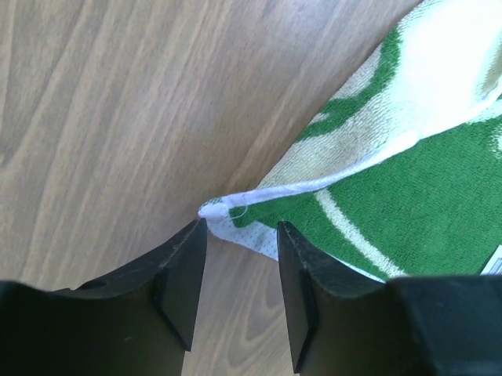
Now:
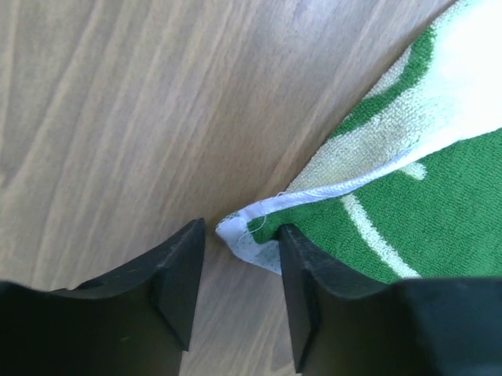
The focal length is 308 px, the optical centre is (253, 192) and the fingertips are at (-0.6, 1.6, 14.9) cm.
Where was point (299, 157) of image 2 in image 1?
[269, 141]
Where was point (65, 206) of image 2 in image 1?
[58, 184]
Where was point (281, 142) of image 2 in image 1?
[254, 128]
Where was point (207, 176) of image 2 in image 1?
[186, 159]
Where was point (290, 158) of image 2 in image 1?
[261, 143]
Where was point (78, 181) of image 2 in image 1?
[70, 161]
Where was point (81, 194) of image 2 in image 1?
[72, 173]
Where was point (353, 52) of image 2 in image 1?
[317, 47]
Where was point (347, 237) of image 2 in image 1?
[313, 216]
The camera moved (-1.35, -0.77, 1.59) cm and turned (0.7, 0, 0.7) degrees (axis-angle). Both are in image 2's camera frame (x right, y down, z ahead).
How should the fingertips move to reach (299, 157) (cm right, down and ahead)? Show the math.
Match in image 1: (269, 141)
Lens distortion: small
Without the rotation = (269, 141) rotated by (-0.7, 0, -0.7) degrees = (268, 145)
Parallax in x = 268 - 299 = -31 px
Pixels from centre = 268 - 253 = 15 px
Depth = (focal length * move right - pixels from centre * move ahead) / parallax = (308 * (-1.35) - 15 * 1.59) / (-31) = (-415.8 - 23.85) / (-31) = -439.65 / (-31) = 14.2 cm
Right of the camera = (x - centre x) * depth / focal length = (299 - 253) * 14.2 / 308 = 2.1 cm
Down from the camera = (y - centre y) * depth / focal length = (157 - 192) * 14.2 / 308 = -1.6 cm
From the fingertips = (right, down, depth) - fingertips = (2.1, -1.6, 14.2) - (-0.6, 1.6, 14.9) = (2.7, -3.2, -0.7) cm
Is that point where the fingertips would close? no
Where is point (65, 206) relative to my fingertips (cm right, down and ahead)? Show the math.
Match in image 1: (58, 184)
Lens distortion: small
Without the rotation = (58, 184) rotated by (-0.7, 0, -0.7) degrees = (58, 190)
Parallax in y = 190 - 206 = -16 px
Pixels from centre = 190 - 192 = -2 px
Depth = (focal length * move down - pixels from centre * move ahead) / parallax = (308 * (-0.77) - (-2) * 1.59) / (-16) = (-237.16 - (-3.18)) / (-16) = -233.98 / (-16) = 14.6 cm
Right of the camera = (x - centre x) * depth / focal length = (65 - 253) * 14.6 / 308 = -8.9 cm
Down from the camera = (y - centre y) * depth / focal length = (206 - 192) * 14.6 / 308 = 0.7 cm
From the fingertips = (right, down, depth) - fingertips = (-8.9, 0.7, 14.6) - (-0.6, 1.6, 14.9) = (-8.3, -0.9, -0.3) cm
Is that point where the fingertips would close? no
